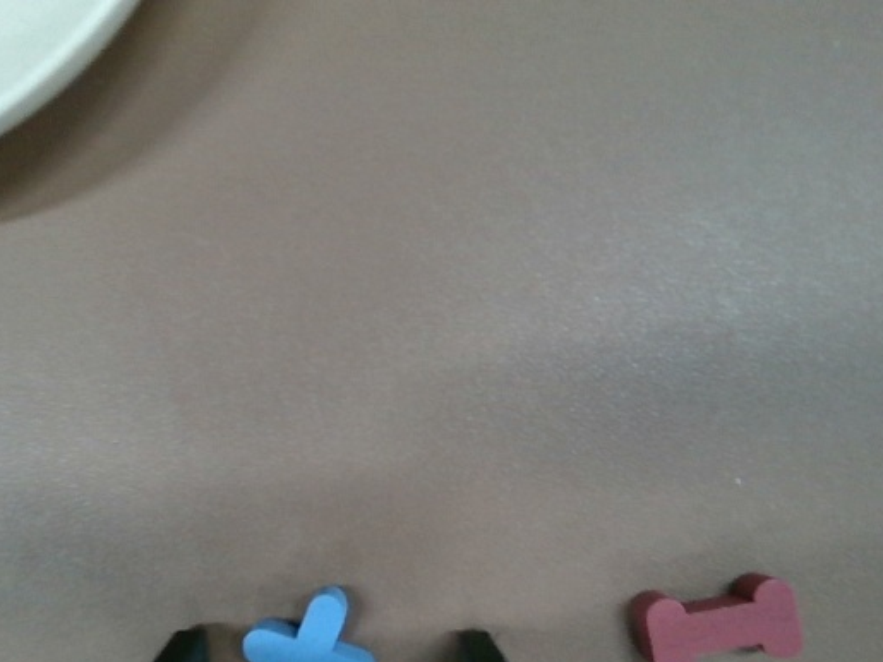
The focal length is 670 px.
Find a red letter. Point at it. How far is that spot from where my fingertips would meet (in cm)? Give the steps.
Where the fingertips would meet: pixel (334, 655), depth ≈ 16.4 cm
Red letter: pixel (715, 623), depth ≈ 14.2 cm
Ahead = object depth - fingertip depth = 14.2 - 16.4 = -2.2 cm
Right of the fingertips ≈ 8.4 cm
Down from the fingertips ≈ -1.5 cm
Total distance = √(ahead² + right² + down²) = √((-2.2)² + 8.4² + (-1.5)²) = 8.8 cm
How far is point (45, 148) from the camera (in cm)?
15.9
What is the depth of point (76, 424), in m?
0.157
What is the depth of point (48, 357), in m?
0.157
